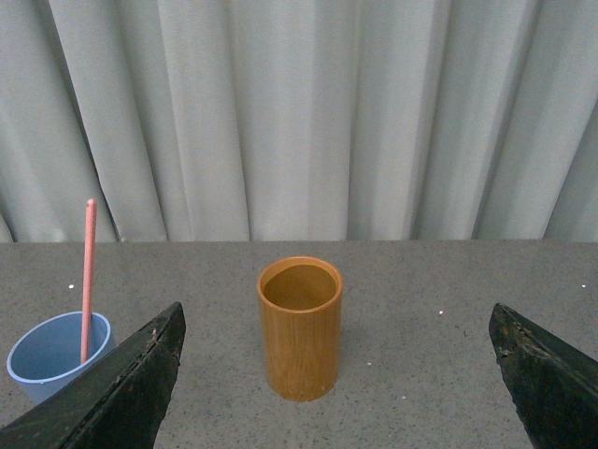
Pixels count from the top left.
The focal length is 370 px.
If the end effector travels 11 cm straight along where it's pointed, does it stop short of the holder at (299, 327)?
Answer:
yes
